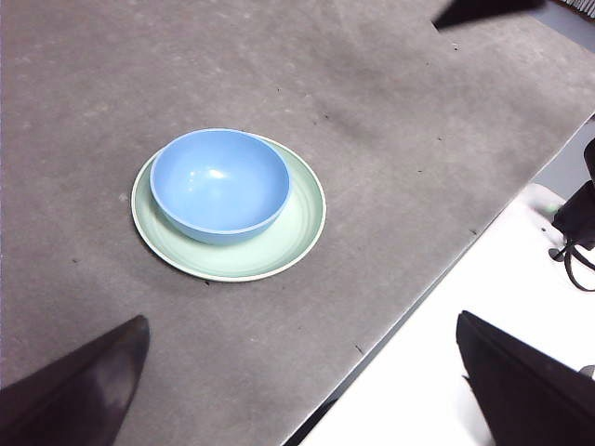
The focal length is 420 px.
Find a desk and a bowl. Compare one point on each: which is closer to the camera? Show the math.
Desk: at (418, 138), depth ≈ 59.8 cm
Bowl: at (219, 184), depth ≈ 47.3 cm
Compare the depths: 47.3 < 59.8
Closer: bowl
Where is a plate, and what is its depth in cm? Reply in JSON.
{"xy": [297, 223], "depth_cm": 46.0}
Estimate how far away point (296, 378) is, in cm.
37.2
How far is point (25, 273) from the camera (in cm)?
38.3
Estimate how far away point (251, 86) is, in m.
0.60
